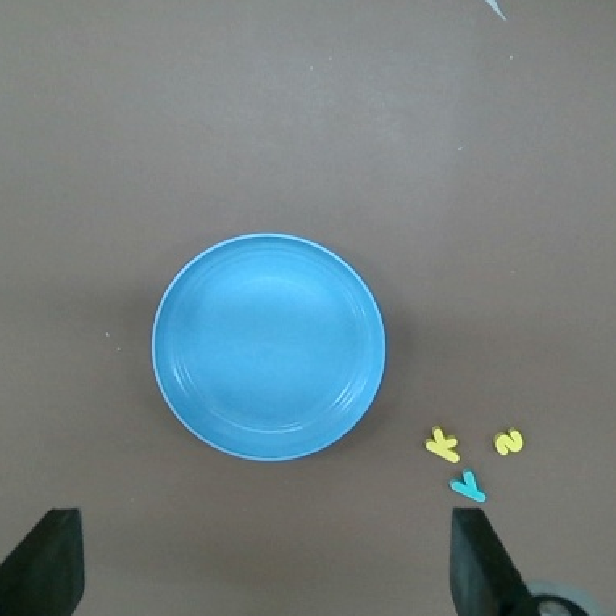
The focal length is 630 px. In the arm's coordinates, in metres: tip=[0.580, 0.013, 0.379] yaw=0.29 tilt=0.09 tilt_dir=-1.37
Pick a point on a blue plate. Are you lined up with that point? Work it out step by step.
Blue plate: at (270, 349)
Spot straight below the gripper: (299, 281)
Gap right in the image ≈ -0.027 m
Gap up in the image ≈ -0.060 m
Image right, in the arm's axes = (cos(yaw), sin(yaw)) = (cos(0.29), sin(0.29)) = (0.958, 0.286)
Image up, in the arm's axes = (-sin(yaw), cos(yaw)) = (-0.286, 0.958)
Move = gap right × image right + gap up × image up = -0.027 × (0.958, 0.286) + (-0.060) × (-0.286, 0.958) = (-0.009, -0.065) m
Goal = tip + move = (0.580, 0.013) + (-0.009, -0.065) = (0.571, -0.052) m
Distance to move = √((-0.009)² + (-0.065)²) = 0.066 m
Lined up (within 0.02 m)? 0.066 ≥ 0.02, so no
